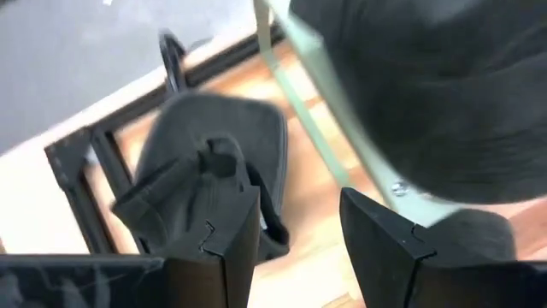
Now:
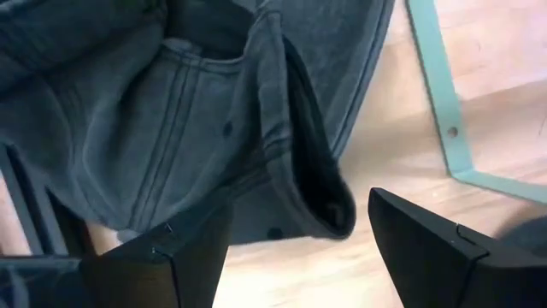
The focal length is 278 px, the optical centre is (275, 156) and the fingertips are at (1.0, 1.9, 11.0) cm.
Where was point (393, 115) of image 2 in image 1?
[304, 189]
